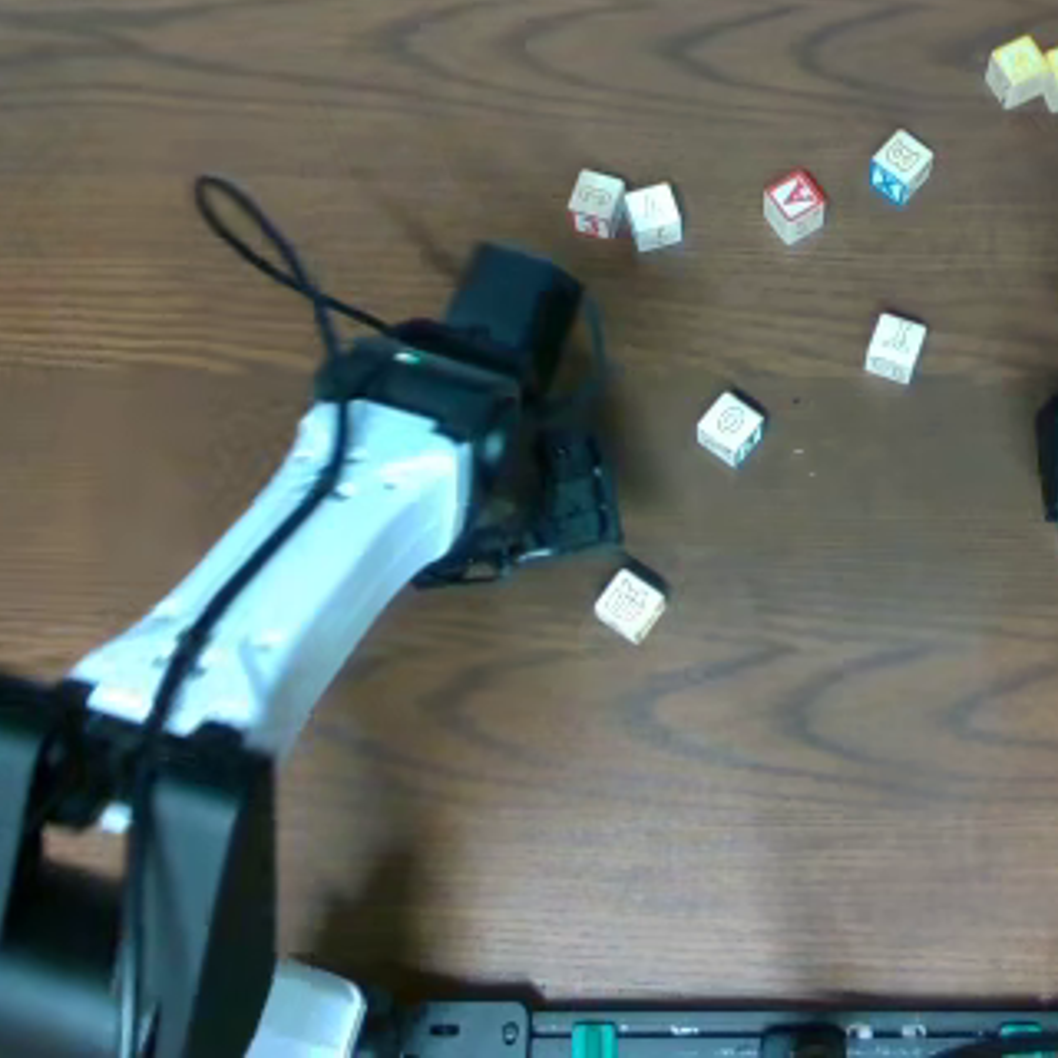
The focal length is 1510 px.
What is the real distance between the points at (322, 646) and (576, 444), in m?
0.29
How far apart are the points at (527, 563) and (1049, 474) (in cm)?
28.9
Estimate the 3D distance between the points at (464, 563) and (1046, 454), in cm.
32.2
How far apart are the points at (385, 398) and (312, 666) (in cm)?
13.0
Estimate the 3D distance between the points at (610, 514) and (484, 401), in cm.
20.6
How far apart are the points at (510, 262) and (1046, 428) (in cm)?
31.8
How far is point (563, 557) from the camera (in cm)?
79.2
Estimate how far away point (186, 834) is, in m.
0.43
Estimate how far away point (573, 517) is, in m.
0.78
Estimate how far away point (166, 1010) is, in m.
0.43
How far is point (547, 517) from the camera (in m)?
0.78
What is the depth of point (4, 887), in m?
0.44
